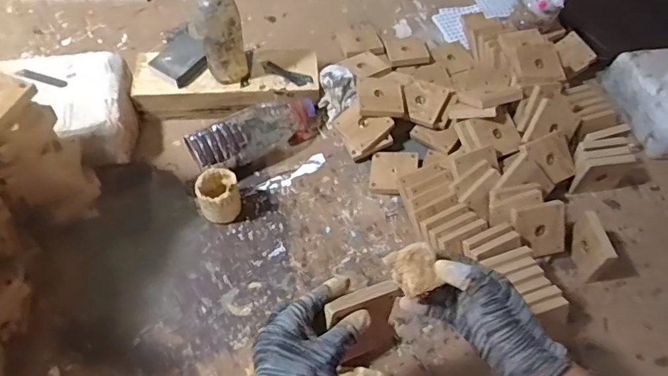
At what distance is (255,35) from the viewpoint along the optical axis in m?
1.080

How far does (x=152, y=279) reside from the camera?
29.43 inches

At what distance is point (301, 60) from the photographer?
952 millimetres

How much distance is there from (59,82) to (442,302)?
29.10 inches

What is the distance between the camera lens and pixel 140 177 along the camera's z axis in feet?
2.843

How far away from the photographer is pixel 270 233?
2.662 ft

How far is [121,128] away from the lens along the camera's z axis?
2.698 ft

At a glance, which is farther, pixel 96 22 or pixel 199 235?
pixel 96 22

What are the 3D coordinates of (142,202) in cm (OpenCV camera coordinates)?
(-32.8, 2.5, 83.7)

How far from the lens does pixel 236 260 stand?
778 mm

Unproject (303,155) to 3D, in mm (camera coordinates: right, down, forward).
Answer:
(-56, -61, 910)

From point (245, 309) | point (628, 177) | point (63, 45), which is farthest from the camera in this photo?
point (63, 45)

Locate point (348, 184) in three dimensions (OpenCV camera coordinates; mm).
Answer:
(26, -7, 881)

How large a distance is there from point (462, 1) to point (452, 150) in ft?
1.717

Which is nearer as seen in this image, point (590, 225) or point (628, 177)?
point (590, 225)

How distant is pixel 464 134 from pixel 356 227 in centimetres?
25.9

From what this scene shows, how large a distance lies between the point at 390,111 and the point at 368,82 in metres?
0.083

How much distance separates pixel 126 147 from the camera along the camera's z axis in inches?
33.40

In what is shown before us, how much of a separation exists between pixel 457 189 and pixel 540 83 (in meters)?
0.289

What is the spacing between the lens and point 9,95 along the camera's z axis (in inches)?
22.56

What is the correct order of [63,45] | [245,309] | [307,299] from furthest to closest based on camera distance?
[63,45]
[245,309]
[307,299]

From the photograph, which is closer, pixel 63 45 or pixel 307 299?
pixel 307 299

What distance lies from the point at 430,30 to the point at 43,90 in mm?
802
